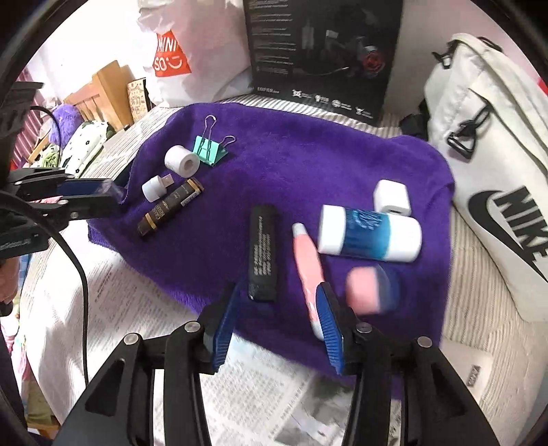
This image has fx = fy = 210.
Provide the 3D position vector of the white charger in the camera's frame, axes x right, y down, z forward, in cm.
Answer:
(9.4, -2.9, 15.5)
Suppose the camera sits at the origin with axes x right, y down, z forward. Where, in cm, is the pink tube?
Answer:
(2.0, 2.4, 14.6)
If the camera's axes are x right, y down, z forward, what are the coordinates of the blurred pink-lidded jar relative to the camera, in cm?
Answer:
(6.3, 3.6, 12.9)
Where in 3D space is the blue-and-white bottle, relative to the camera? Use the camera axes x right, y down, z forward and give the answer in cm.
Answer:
(6.0, 0.0, 13.1)
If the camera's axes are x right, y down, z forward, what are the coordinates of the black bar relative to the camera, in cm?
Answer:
(-1.1, 1.5, 15.3)
